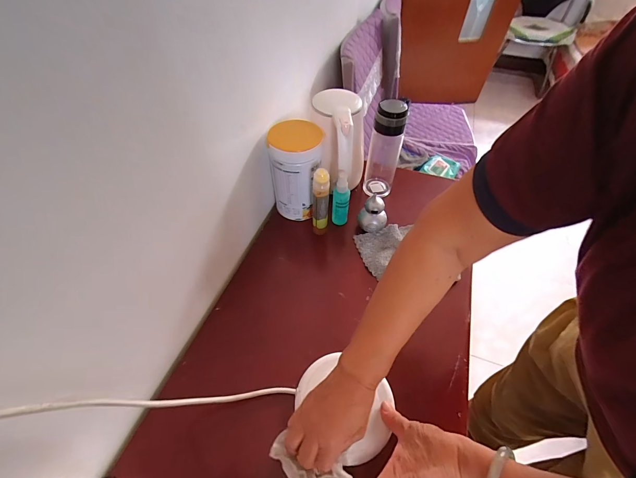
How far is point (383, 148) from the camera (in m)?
0.631
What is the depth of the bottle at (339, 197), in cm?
62.2
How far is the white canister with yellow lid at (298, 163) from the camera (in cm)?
62.5
